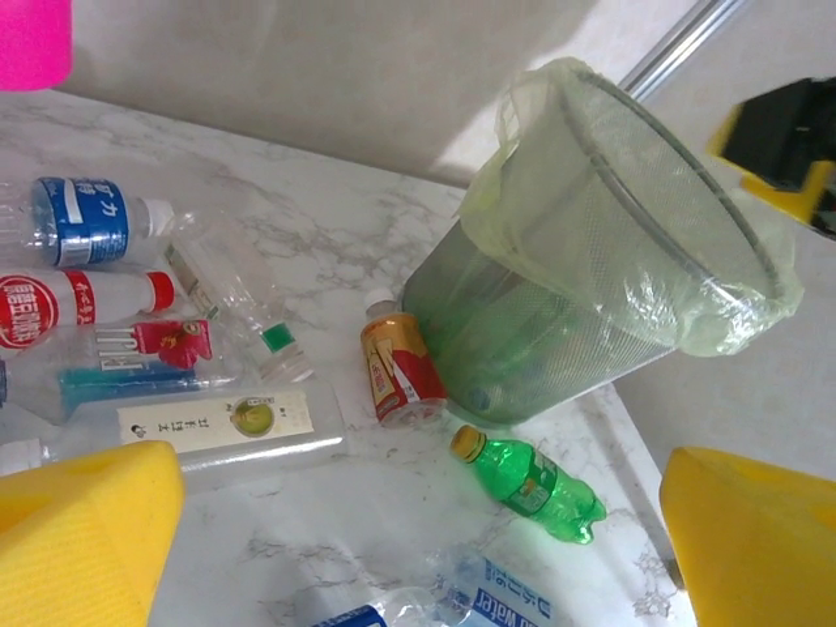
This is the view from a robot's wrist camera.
Suppose the wrist-camera picture is spun 180 degrees. Of the red label at [28, 301] or the white label at [192, 425], which ends up closer to the image's top?
the white label
Taking the top-left corner as the origin, which would have the minimum y pixel coordinate, the blue label at [88, 205] or the red label at [28, 301]?
the blue label
Suppose the white label at [192, 425] and the red label at [28, 301] swapped spots. In the image, which side of the red label at [28, 301] would the white label at [192, 425] then be on: left or right?
left
If a scanner moves across this frame right to left, which of the white label at [192, 425] or the red label at [28, 301] gets scanned earlier?
the white label
If the goal is to get the blue label at [88, 205] farther from the photo's vertical midline, should I tap its right or left side?
right
